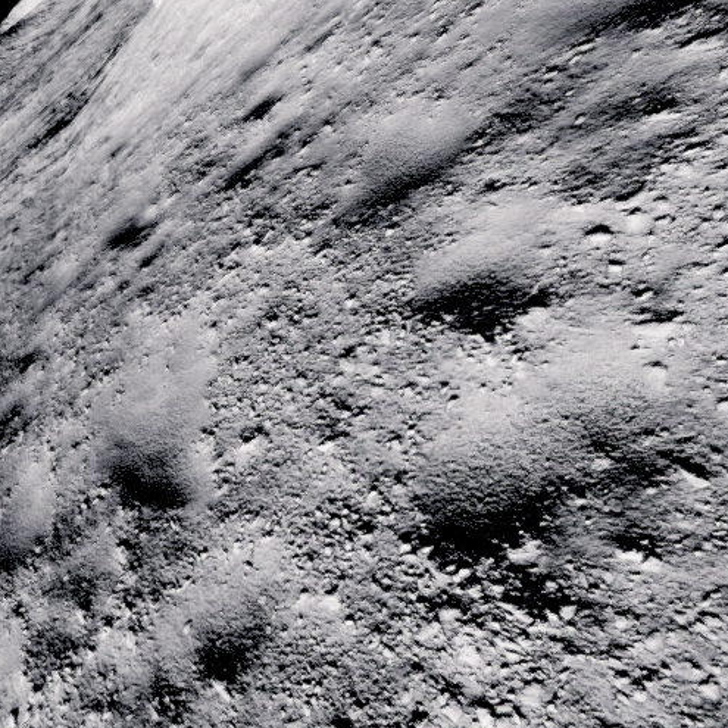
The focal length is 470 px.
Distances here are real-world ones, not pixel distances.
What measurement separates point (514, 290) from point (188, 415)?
7.23 ft

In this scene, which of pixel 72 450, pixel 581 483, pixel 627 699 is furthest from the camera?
pixel 72 450

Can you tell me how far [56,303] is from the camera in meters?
6.27

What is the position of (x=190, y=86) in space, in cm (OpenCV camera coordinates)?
(-274, -434, 753)

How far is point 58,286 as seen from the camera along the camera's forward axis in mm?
6715

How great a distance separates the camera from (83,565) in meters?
2.99

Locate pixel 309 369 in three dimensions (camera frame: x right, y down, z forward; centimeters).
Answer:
(-32, 4, 272)

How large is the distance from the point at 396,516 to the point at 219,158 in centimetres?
471

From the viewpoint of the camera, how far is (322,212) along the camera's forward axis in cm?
342

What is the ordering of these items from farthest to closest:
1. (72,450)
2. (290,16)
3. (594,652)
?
(290,16) → (72,450) → (594,652)

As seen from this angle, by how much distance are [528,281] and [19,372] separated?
239 inches

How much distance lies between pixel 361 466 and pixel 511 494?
713 mm

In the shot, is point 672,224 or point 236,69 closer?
point 672,224

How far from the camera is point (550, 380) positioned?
6.35 feet

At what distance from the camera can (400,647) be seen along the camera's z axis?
1736 millimetres

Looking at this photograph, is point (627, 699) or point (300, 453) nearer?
point (627, 699)

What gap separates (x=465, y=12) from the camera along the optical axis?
365 centimetres

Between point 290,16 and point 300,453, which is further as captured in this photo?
point 290,16

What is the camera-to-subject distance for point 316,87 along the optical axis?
4.60 m

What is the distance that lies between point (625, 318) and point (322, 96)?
3.68m

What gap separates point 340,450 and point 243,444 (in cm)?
71

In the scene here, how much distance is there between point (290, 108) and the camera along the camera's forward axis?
4741 mm

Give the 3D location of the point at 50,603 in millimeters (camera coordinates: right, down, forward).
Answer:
(-2073, 1591, 2969)
